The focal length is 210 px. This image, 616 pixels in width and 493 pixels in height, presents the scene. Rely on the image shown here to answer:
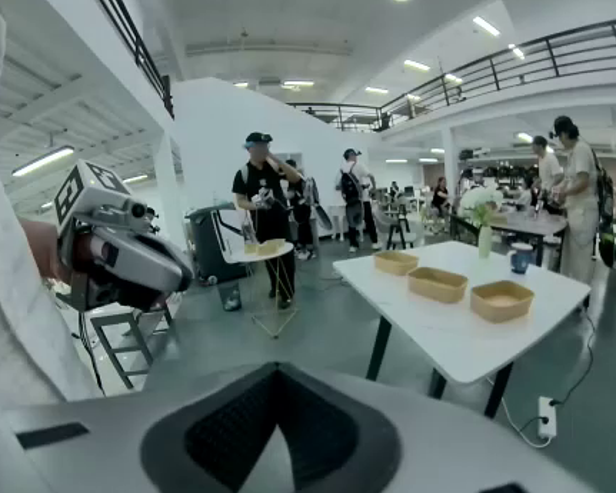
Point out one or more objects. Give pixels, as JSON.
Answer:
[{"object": "railed balcony", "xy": [565, 39]}]

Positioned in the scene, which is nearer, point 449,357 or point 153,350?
point 449,357

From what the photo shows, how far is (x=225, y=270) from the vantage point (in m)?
2.890

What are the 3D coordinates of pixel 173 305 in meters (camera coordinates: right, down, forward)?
(-1.666, 0.731, 2.326)

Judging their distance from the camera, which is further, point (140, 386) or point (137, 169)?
point (137, 169)

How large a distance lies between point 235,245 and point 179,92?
3.097 metres

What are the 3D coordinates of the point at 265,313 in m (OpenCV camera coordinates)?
(-0.411, 0.658, 2.015)

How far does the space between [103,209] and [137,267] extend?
0.280 ft

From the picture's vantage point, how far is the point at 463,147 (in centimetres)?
385.8

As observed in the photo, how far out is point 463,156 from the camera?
12.754 ft

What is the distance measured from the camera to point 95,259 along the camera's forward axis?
14.3 centimetres

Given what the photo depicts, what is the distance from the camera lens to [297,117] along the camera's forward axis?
12.858 ft

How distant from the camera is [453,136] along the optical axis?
383.6 cm

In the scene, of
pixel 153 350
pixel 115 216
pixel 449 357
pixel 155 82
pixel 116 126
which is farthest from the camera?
pixel 155 82

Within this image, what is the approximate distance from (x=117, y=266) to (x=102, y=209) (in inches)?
2.80

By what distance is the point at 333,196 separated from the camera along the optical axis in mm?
4312

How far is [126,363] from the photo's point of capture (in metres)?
1.345

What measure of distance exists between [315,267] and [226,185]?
81.94 inches
